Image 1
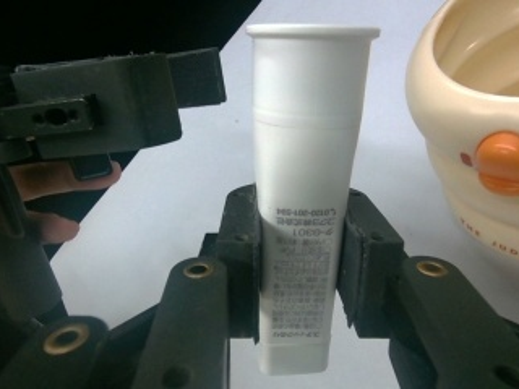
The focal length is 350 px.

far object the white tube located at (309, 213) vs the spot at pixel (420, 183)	The spot at pixel (420, 183)
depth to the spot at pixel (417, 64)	13 centimeters
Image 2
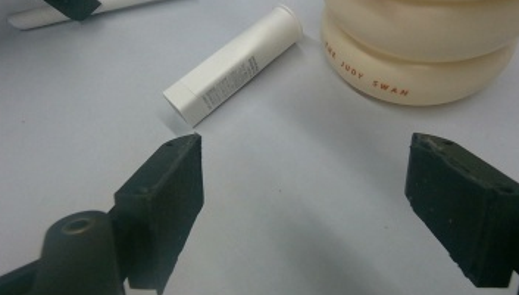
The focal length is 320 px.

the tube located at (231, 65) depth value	17 centimeters
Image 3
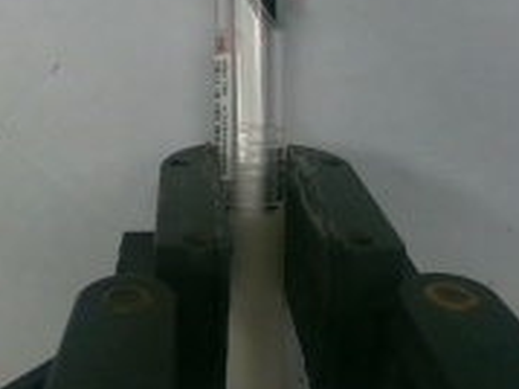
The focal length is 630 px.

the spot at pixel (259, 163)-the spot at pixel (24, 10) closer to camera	The spot at pixel (259, 163)
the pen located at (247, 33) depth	9 centimeters
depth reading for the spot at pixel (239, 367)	9 centimeters
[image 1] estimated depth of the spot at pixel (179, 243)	32 centimeters
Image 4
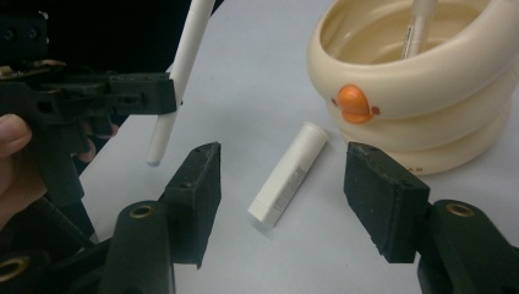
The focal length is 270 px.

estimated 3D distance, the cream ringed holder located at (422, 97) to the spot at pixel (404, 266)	10 centimeters
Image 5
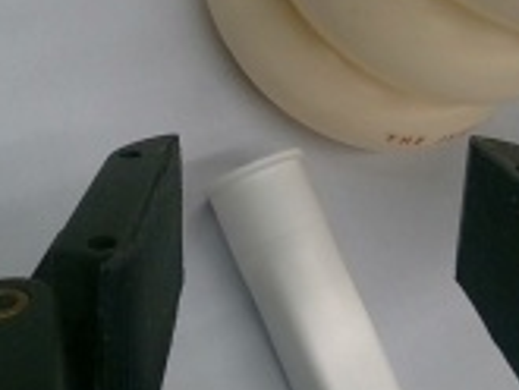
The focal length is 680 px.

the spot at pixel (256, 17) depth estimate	17 centimeters
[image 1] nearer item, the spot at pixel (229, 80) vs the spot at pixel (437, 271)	The spot at pixel (437, 271)
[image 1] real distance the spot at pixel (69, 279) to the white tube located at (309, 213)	40 centimeters
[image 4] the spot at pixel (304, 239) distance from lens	20 centimeters
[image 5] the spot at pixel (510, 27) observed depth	13 centimeters
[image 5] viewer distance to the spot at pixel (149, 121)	17 centimeters
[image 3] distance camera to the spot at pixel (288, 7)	10 centimeters
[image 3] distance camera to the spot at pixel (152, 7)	11 centimeters
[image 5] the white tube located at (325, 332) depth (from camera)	15 centimeters
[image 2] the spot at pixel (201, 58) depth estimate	21 centimeters
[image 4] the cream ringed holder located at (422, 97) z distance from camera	11 centimeters
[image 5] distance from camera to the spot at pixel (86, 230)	8 centimeters
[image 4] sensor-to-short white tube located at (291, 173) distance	21 centimeters
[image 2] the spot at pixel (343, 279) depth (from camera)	13 centimeters
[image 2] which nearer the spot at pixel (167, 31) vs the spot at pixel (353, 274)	The spot at pixel (353, 274)
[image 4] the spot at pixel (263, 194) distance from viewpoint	21 centimeters
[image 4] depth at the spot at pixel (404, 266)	16 centimeters
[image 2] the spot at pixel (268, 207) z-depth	15 centimeters
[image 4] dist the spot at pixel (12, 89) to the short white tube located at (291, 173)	19 centimeters
